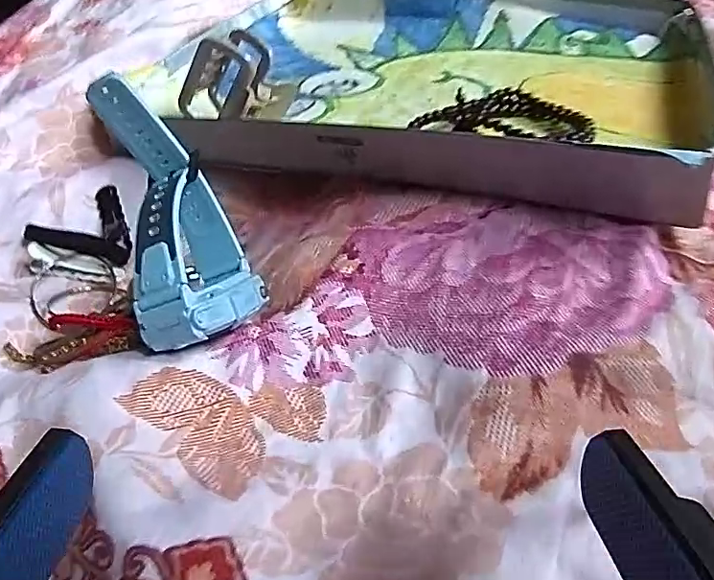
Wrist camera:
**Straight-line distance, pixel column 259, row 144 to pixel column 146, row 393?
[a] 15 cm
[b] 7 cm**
a

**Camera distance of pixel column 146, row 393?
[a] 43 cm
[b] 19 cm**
b

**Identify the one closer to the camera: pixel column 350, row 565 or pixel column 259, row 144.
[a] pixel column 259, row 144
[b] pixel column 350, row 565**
b

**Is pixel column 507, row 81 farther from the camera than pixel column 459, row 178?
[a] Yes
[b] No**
a

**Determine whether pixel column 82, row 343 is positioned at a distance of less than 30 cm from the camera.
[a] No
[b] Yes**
b

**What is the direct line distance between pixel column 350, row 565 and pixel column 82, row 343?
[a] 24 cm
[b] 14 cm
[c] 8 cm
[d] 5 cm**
b

